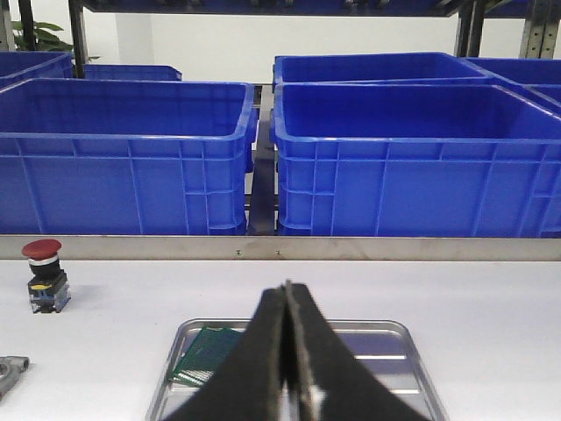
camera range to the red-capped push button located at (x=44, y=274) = 18.6 inches
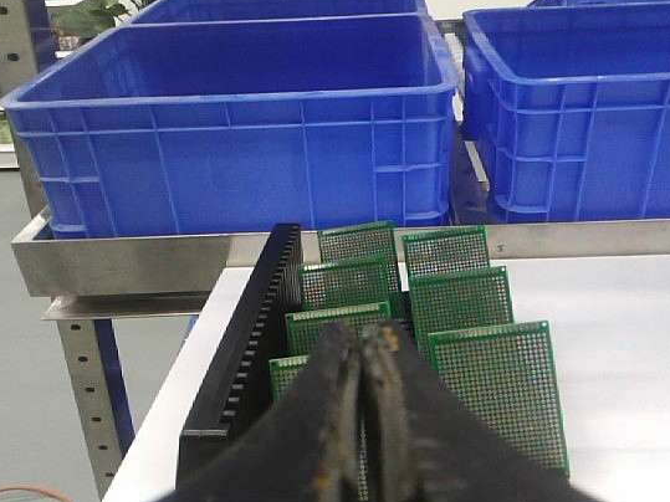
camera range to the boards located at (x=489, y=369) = 12.2 inches
